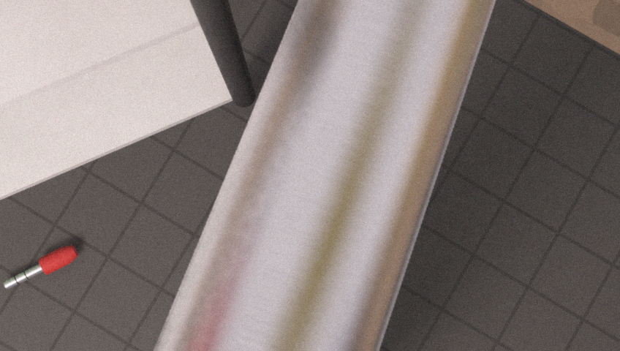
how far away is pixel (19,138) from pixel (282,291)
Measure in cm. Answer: 42.7 cm.
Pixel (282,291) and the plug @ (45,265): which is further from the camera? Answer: The plug @ (45,265).
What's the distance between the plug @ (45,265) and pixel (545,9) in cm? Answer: 106.9 cm.
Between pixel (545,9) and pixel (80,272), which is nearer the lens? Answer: Pixel (80,272).
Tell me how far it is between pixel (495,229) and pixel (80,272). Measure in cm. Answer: 30.0 cm.
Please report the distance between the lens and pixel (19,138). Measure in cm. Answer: 62.9 cm.
